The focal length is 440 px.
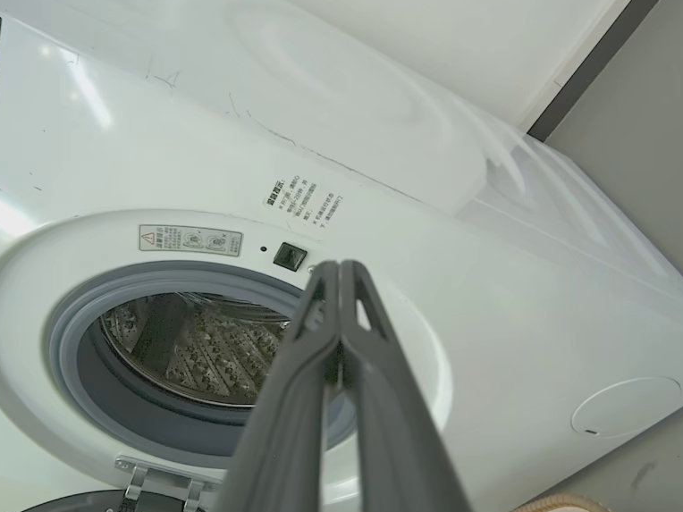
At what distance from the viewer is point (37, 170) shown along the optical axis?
0.292 meters

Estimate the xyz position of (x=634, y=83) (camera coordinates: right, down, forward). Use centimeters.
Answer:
(49.6, -29.3, 73.8)

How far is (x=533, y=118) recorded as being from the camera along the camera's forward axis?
0.885m

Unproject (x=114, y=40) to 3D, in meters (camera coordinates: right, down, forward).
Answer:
(-0.142, -0.135, 0.268)

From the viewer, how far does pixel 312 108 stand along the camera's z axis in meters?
0.349

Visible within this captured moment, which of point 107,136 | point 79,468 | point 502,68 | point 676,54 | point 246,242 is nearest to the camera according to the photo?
point 107,136

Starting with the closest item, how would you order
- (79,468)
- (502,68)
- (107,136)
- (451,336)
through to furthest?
(107,136) → (451,336) → (79,468) → (502,68)

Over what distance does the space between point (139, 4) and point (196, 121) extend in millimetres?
151

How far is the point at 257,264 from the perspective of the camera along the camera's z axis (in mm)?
368

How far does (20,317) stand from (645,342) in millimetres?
582

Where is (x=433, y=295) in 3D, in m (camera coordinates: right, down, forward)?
(0.075, 0.032, 0.363)

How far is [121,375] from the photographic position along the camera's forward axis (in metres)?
0.551

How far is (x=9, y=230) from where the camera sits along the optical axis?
1.060 ft

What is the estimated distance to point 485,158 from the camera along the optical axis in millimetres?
522

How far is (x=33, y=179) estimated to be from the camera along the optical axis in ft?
0.973

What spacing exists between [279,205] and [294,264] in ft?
0.234

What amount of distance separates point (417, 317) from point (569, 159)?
0.615m

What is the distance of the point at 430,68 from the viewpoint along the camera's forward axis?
0.836 metres

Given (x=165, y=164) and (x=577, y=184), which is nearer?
(x=165, y=164)

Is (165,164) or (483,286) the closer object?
(165,164)

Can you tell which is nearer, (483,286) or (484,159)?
(483,286)

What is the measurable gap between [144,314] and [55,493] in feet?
0.957

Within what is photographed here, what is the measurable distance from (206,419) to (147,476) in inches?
3.87
